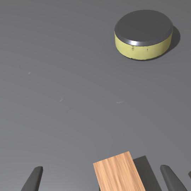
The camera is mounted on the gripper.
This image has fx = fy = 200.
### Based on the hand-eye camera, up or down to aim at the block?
down

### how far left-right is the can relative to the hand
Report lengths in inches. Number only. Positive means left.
-2.7

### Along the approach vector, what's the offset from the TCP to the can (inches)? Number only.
7.2

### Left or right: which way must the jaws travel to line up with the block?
right

